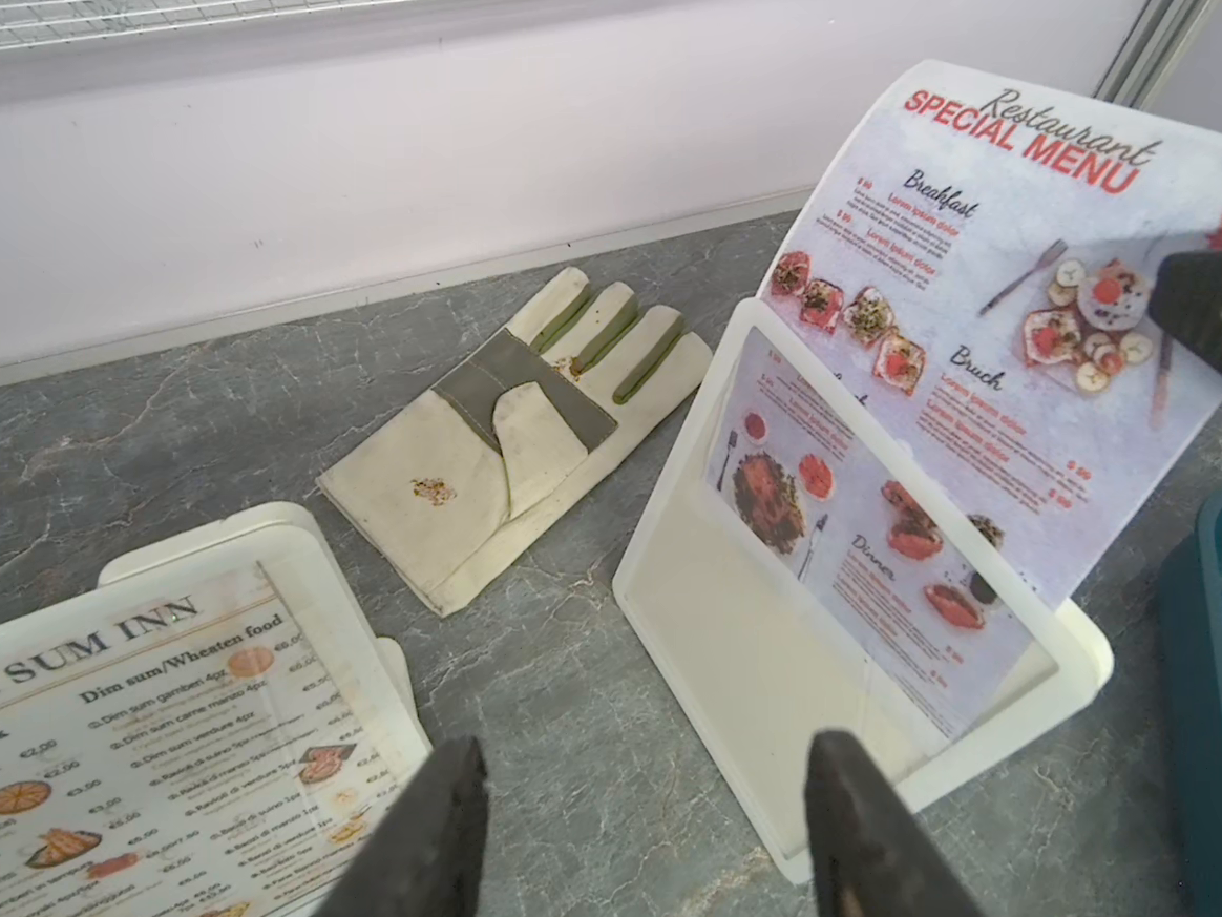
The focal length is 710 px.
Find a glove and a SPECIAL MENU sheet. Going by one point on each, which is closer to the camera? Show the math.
Glove: pixel (519, 431), depth ≈ 48.4 cm
SPECIAL MENU sheet: pixel (988, 303), depth ≈ 20.8 cm
Comparison: 20.8 < 48.4
Closer: SPECIAL MENU sheet
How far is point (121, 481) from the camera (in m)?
0.46
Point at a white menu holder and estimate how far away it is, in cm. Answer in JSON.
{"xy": [750, 629], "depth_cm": 31.4}
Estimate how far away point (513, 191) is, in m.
0.57
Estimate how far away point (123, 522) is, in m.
0.45
